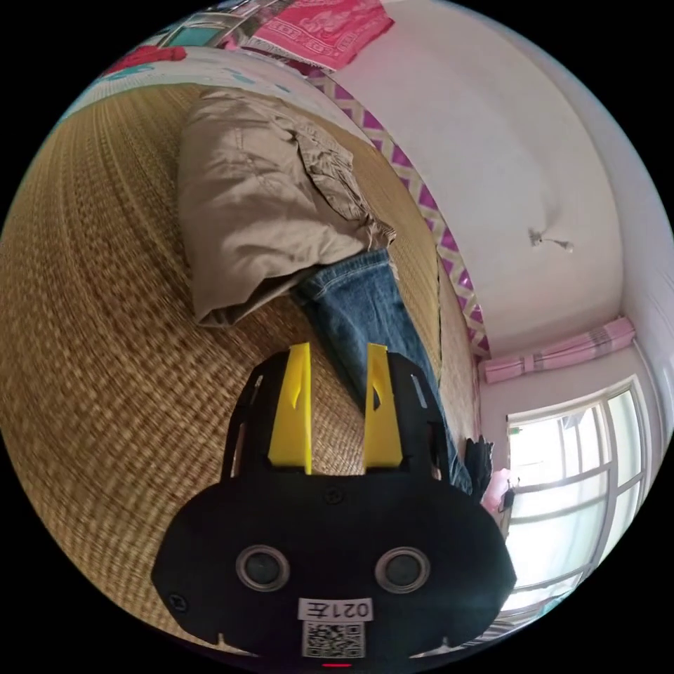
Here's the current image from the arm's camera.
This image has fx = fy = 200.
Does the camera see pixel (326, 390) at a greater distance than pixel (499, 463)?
No.
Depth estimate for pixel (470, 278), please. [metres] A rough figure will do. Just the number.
1.8
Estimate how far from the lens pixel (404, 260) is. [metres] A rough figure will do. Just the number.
0.6
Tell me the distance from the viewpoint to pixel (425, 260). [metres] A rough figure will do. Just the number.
0.9
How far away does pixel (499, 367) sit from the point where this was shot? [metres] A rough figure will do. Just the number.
1.9
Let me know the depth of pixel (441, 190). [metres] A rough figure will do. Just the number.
1.4
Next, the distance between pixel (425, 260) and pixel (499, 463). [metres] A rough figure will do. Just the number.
2.0
